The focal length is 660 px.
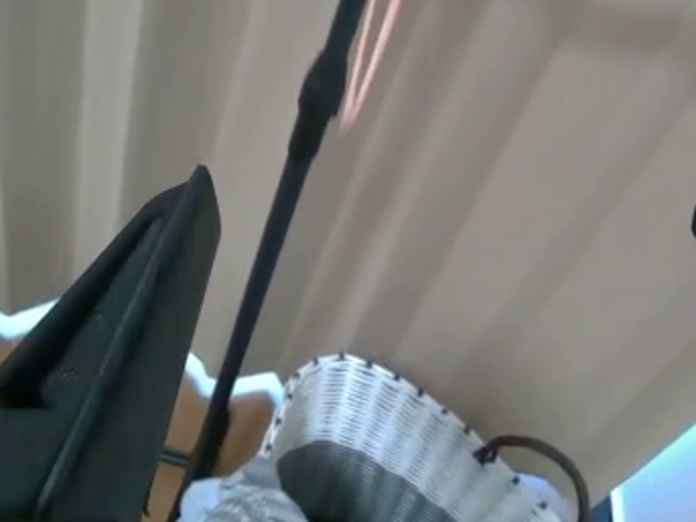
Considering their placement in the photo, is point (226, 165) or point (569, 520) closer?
point (569, 520)

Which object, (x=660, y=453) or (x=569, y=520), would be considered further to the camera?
(x=660, y=453)

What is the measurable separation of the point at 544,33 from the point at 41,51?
0.602 m

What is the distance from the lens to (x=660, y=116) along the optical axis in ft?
2.637

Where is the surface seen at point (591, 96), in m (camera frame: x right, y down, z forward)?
(0.309, -0.208, 0.806)

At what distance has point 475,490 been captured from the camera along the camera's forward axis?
788mm

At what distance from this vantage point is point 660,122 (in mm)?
809

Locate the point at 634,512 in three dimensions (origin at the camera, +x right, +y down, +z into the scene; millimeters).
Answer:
(476, 418, 1078)

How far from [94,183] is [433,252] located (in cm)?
50.9

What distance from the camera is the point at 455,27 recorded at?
75.1cm

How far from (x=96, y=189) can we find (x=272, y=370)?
445 millimetres

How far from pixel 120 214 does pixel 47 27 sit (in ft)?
0.985

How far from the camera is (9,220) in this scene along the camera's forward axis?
1.010 m

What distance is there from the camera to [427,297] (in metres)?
1.096

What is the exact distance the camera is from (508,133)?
0.852 meters

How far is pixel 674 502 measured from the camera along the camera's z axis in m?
0.990

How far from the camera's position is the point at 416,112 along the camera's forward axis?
0.835 metres

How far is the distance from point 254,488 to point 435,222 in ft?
1.679

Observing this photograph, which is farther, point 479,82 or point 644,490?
point 644,490

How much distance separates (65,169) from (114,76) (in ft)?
0.617

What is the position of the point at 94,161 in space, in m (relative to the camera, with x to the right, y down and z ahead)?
(-0.354, -0.141, 0.966)
